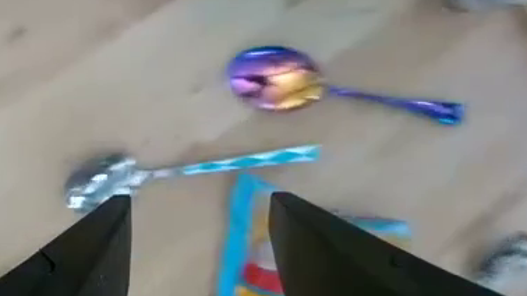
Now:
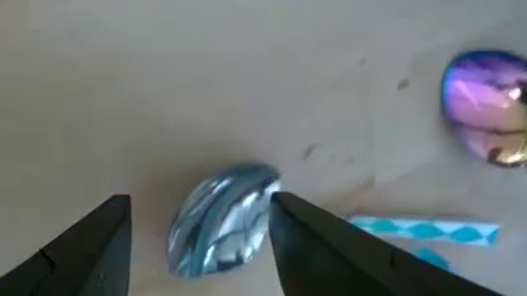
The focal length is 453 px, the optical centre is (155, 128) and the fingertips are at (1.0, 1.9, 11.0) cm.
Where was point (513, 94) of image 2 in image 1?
[282, 68]
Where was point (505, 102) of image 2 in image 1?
[279, 74]
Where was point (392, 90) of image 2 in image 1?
[191, 94]
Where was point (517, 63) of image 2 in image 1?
[277, 50]
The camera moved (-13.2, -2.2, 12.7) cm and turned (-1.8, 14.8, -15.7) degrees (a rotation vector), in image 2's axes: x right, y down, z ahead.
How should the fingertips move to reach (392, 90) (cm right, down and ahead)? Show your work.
Same point in image 1: (191, 94)
Lens distortion: small
Without the rotation = (191, 94) rotated by (1.8, -14.8, 15.7) degrees = (84, 74)
Parallax in x = 84 - 392 = -308 px
Pixels from centre = 84 - 155 = -71 px
Depth = (focal length * move right - pixels from centre * move ahead) / parallax = (453 * (-13.2) - (-71) * 12.7) / (-308) = (-5979.6 - (-901.7)) / (-308) = -5077.9 / (-308) = 16.5 cm
Right of the camera = (x - centre x) * depth / focal length = (392 - 155) * 16.5 / 453 = 8.6 cm
Down from the camera = (y - centre y) * depth / focal length = (90 - 128) * 16.5 / 453 = -1.4 cm
Offset = (right, down, depth) - fingertips = (8.6, -1.4, 16.5) - (1.0, 1.9, 11.0) = (7.6, -3.3, 5.5) cm
Is that point where the fingertips would close? no
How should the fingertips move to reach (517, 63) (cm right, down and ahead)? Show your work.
Same point in image 1: (277, 50)
Lens distortion: small
Without the rotation = (277, 50) rotated by (1.8, -14.8, 15.7) degrees = (177, 58)
Parallax in x = 177 - 517 = -340 px
Pixels from centre = 177 - 155 = 22 px
Depth = (focal length * move right - pixels from centre * move ahead) / parallax = (453 * (-13.2) - 22 * 12.7) / (-340) = (-5979.6 - 279.4) / (-340) = -6259 / (-340) = 18.4 cm
Right of the camera ~ 14.9 cm
Down from the camera ~ -2.7 cm
Offset = (right, down, depth) - fingertips = (14.9, -2.7, 18.4) - (1.0, 1.9, 11.0) = (13.9, -4.6, 7.4) cm
Is that point where the fingertips would close? no
